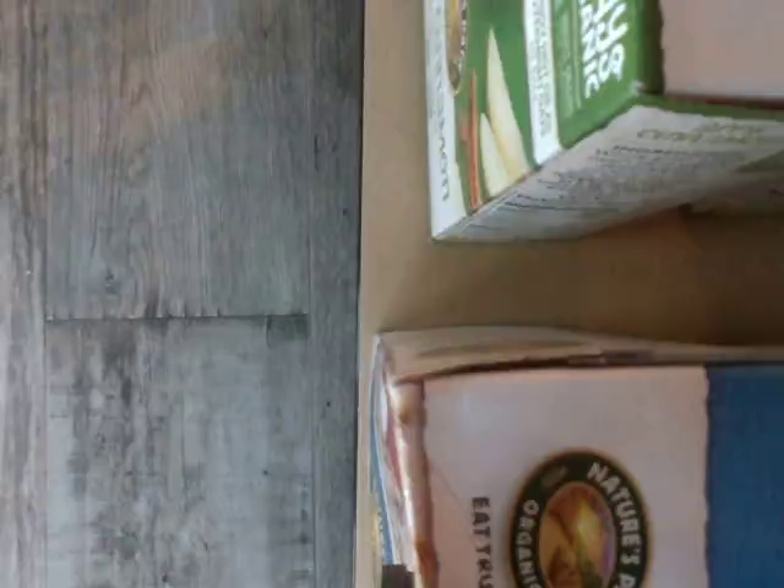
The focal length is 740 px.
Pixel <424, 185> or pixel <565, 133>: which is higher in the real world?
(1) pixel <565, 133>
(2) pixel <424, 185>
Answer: (1) pixel <565, 133>
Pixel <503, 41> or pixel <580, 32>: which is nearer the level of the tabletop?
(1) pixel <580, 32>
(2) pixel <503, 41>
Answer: (2) pixel <503, 41>
